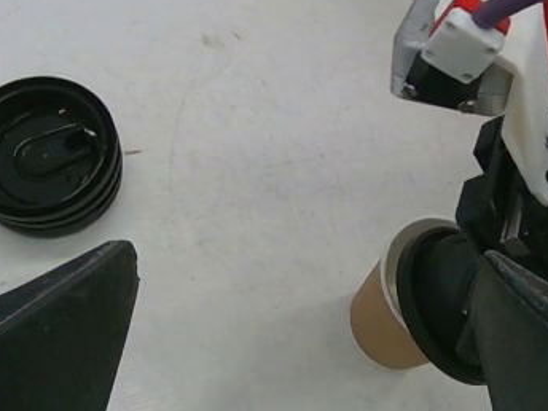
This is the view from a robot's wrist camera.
Q: From the camera, how far is the point at (467, 285)?
A) 302 mm B) 600 mm
A: A
Q: What's the camera's distance to the round black lid @ (445, 303)?
A) 312 mm B) 217 mm
A: A
Q: Which would the camera see as farther away: the point at (40, 7) or the point at (502, 410)?
A) the point at (40, 7) B) the point at (502, 410)
A: A
Q: Guess how far the point at (316, 386) is from the lens.
A) 410 mm B) 620 mm C) 272 mm D) 935 mm
A: A
Q: What's the distance from my viewpoint to the point at (201, 257)?
A) 637 mm B) 943 mm C) 291 mm D) 431 mm
A: D
Q: What depth does the camera see the point at (480, 8) at?
A) 181 mm B) 340 mm C) 1206 mm D) 641 mm
A: A
Q: From this vantage point, how far off is the point at (365, 354)?
A) 206 mm B) 143 mm C) 429 mm D) 297 mm
A: C
Q: Please compute the straight-line distance between the round black lid @ (445, 303) and the point at (40, 7).
A) 219 mm B) 377 mm C) 127 mm D) 650 mm
A: B
